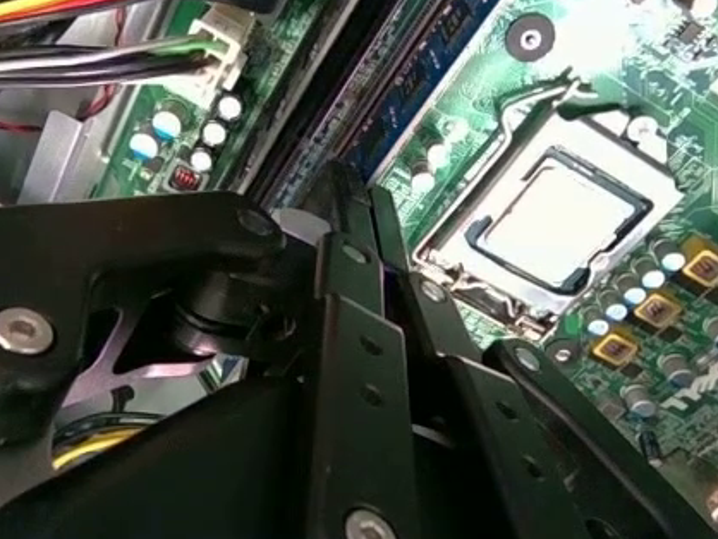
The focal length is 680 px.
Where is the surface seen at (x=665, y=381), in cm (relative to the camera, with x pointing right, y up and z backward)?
(10.1, -3.7, -23.6)

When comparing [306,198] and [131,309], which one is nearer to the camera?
[131,309]

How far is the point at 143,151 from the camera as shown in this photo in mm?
183

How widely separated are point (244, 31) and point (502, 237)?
0.303 feet

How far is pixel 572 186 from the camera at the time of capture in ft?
0.621

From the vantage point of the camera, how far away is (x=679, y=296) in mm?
215

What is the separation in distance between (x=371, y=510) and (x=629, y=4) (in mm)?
144

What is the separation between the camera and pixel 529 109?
0.593 ft

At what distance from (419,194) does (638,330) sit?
0.279 ft

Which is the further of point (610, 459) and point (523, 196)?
point (523, 196)

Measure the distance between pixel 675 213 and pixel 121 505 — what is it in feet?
0.588

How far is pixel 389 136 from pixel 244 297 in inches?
3.41

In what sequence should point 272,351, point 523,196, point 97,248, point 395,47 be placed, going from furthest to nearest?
point 523,196
point 395,47
point 272,351
point 97,248

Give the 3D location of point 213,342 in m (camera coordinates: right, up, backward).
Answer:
(-0.025, -0.012, -0.115)

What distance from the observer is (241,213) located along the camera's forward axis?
118 millimetres

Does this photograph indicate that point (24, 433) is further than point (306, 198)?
No

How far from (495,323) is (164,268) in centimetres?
14.2

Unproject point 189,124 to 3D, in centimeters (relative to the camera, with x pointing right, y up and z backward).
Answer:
(-4.7, 4.1, -18.6)

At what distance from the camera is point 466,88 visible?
0.179 metres

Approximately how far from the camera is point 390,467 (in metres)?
0.077

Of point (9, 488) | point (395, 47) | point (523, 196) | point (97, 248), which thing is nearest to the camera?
point (9, 488)

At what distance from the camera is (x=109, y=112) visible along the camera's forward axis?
19.4cm

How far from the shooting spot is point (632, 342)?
0.719 feet
